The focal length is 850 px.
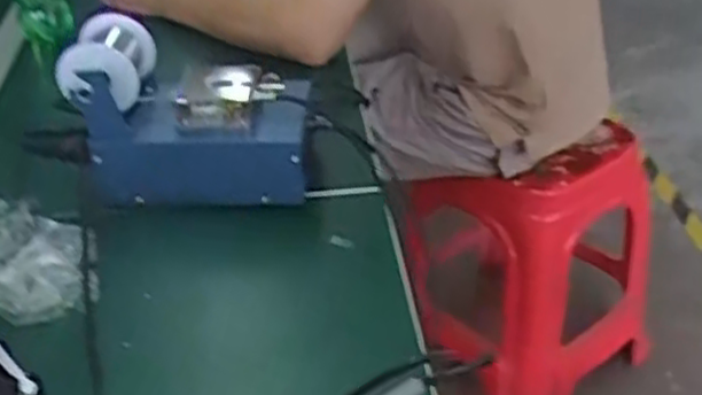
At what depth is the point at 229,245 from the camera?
76.2cm

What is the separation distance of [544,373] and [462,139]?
0.45 metres

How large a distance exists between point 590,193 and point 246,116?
2.501 feet

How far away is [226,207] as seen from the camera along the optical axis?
2.437 ft

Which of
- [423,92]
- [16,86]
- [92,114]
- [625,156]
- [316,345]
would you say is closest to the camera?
[92,114]

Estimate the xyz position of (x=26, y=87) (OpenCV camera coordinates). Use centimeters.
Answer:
(-38.8, -13.1, 101.9)

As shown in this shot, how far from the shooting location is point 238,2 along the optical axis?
1.06 metres

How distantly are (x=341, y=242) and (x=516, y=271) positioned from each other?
72.7 cm

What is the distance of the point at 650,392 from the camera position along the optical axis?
1519 mm

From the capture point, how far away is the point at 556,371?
4.709 ft

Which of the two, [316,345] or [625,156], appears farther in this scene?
[625,156]

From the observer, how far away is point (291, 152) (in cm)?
70.6

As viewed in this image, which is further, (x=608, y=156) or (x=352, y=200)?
(x=608, y=156)

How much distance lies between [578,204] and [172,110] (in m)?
0.80

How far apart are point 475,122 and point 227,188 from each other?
22.40 inches

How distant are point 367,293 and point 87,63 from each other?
0.32 meters

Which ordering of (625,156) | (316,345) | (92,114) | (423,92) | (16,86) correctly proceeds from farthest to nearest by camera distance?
1. (625,156)
2. (423,92)
3. (16,86)
4. (316,345)
5. (92,114)

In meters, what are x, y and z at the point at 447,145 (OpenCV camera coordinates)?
(0.144, -0.077, 1.264)

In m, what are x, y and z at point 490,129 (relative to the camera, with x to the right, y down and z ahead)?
(0.199, -0.097, 1.215)

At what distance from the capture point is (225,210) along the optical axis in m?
0.74

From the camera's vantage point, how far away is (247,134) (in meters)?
0.71

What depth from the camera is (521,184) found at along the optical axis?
128.8cm

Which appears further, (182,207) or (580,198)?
(580,198)
